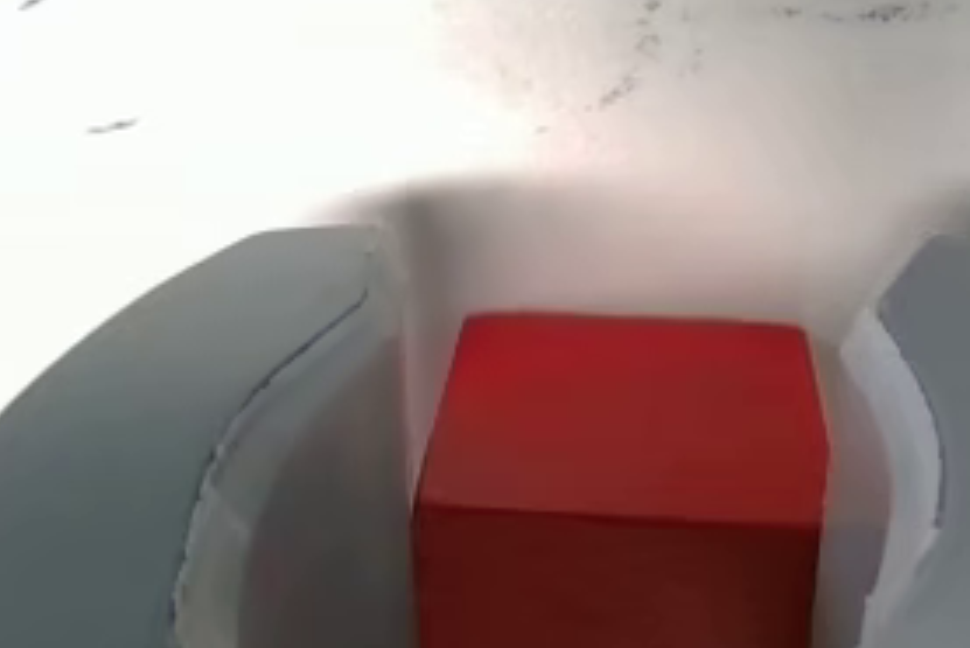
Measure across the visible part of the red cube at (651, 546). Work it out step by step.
Real size: about 3.7 cm
Edges: (414, 546), (817, 546)
Apparent size = 817 - 414 = 403 px
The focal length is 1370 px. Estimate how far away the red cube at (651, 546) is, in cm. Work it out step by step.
Distance from the camera = focal length * real size / apparent size = 1370 * 3.7 / 403 = 12.6 cm
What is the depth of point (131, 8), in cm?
15.4
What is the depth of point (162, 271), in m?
0.171
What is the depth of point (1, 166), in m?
0.167
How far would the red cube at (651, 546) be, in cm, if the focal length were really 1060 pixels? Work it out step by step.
Distance from the camera = focal length * real size / apparent size = 1060 * 3.7 / 403 = 9.7 cm
